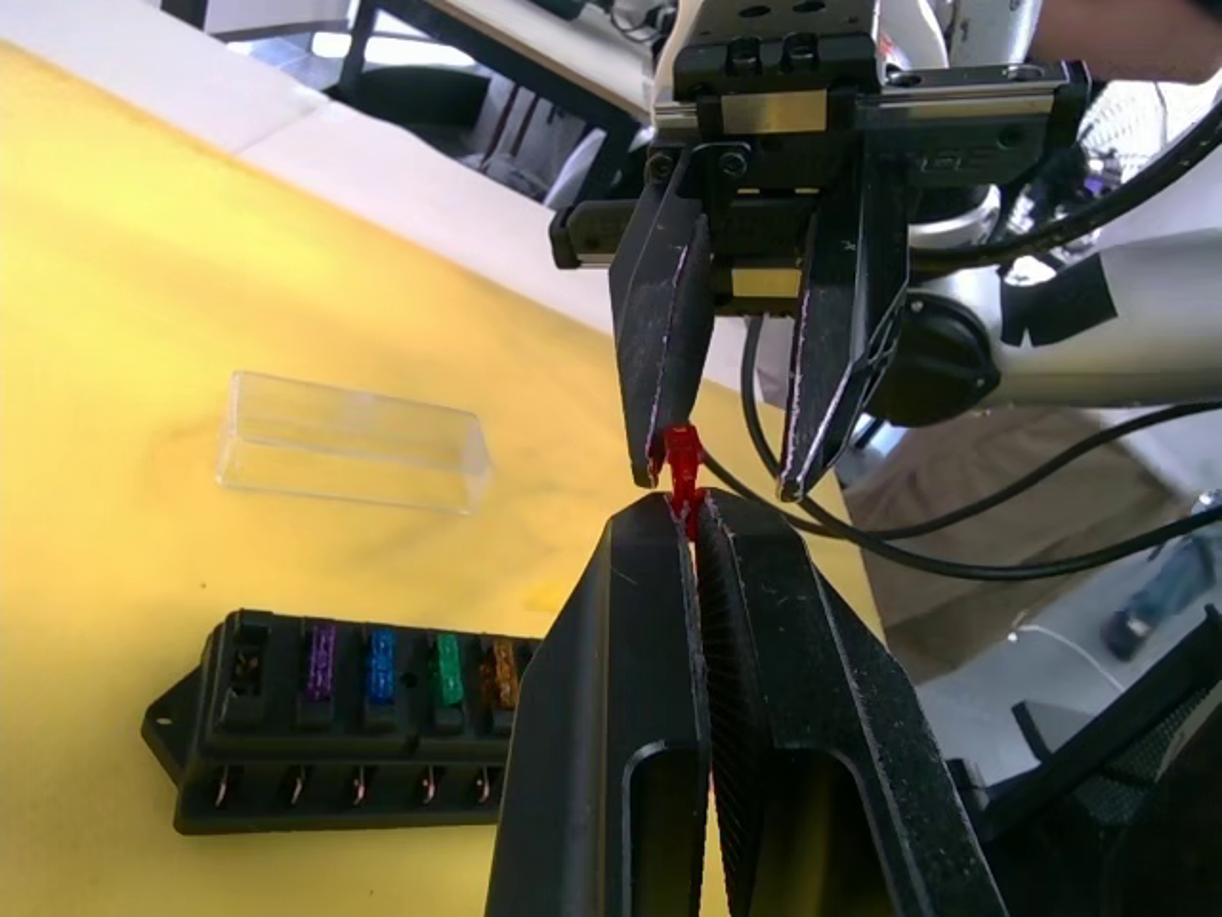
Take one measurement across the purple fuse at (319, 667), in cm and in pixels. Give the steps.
Actual span ~ 1.8 cm
Opposite edges: (318, 700), (322, 626)
Apparent span = sqrt((322 - 318)**2 + (700 - 626)**2) = 74 px
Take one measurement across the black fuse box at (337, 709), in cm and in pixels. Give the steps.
Actual span ~ 4.7 cm
Opposite edges: (325, 827), (346, 622)
Apparent span = sqrt((346 - 325)**2 + (827 - 622)**2) = 206 px
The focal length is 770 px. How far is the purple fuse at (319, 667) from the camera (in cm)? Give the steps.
Depth = focal length * actual span / apparent span = 770 * 1.8 / 74 = 18.7 cm
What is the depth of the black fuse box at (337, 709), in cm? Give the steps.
Depth = focal length * actual span / apparent span = 770 * 4.7 / 206 = 17.6 cm
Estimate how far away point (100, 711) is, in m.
0.186
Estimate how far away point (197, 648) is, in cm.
20.9
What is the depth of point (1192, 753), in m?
0.270
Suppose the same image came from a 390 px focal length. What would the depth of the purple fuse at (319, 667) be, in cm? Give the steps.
Depth = focal length * actual span / apparent span = 390 * 1.8 / 74 = 9.5 cm
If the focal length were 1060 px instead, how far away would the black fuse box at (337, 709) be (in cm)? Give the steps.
Depth = focal length * actual span / apparent span = 1060 * 4.7 / 206 = 24.2 cm
